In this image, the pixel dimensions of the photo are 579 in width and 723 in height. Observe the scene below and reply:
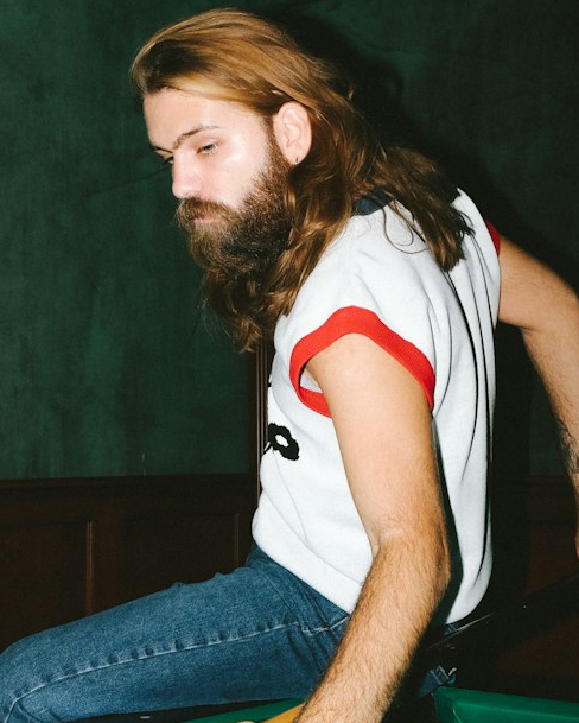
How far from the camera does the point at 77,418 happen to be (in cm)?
439

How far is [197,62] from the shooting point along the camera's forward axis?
2004mm

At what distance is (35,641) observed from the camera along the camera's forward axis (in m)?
1.95

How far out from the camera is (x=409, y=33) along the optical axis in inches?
180

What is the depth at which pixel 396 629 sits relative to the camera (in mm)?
1415

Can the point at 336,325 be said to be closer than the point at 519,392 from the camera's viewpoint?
Yes

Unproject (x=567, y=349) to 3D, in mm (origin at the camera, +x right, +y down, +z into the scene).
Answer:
(520, -22, 2336)

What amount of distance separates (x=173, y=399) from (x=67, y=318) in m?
0.59

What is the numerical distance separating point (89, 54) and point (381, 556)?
3378mm

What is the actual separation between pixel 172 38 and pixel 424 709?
1124mm

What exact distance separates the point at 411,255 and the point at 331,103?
0.39 m

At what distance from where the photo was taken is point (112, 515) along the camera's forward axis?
4245mm

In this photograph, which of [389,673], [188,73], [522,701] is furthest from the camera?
[188,73]

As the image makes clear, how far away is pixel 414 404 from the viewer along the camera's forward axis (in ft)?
5.12

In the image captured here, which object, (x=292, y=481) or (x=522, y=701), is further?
(x=292, y=481)

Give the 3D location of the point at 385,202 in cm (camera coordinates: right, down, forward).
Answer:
(15, -25, 195)

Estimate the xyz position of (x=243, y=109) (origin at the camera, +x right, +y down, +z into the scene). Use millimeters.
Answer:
(-74, -407, 2008)

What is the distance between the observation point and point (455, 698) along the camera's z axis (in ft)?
5.64

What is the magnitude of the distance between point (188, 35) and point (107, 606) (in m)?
2.52

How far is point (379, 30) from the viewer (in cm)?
465

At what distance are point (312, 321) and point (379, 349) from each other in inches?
5.7

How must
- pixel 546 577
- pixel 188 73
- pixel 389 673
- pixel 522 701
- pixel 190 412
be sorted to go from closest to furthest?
1. pixel 389 673
2. pixel 522 701
3. pixel 188 73
4. pixel 546 577
5. pixel 190 412
